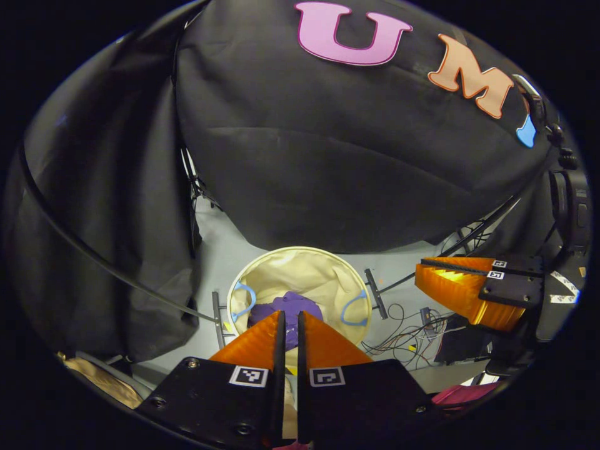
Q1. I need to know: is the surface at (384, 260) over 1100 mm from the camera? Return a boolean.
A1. False

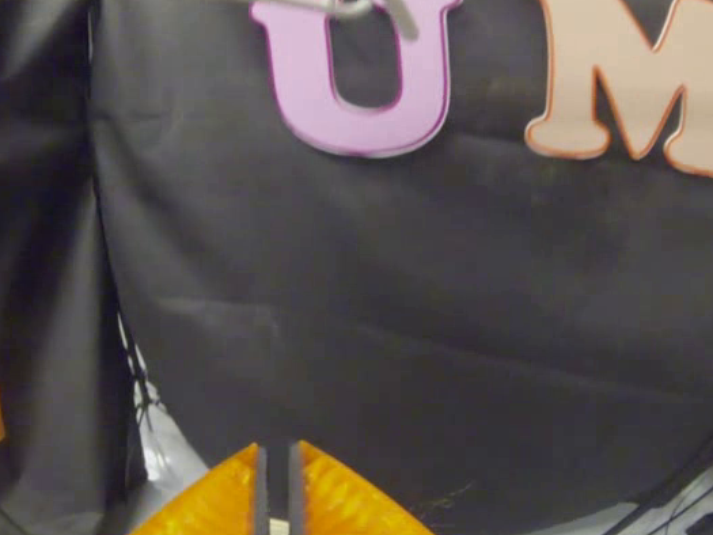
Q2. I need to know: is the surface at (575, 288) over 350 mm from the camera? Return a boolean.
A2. True

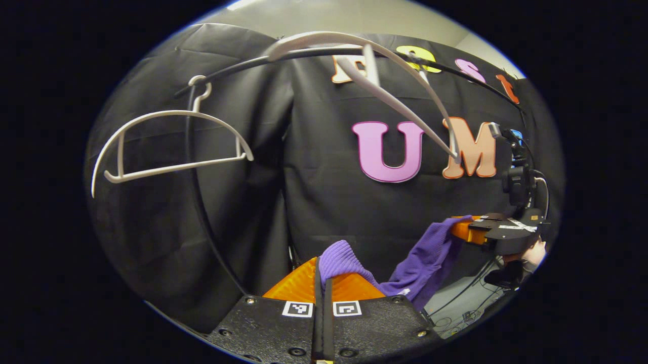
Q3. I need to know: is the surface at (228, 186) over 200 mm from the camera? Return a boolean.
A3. True

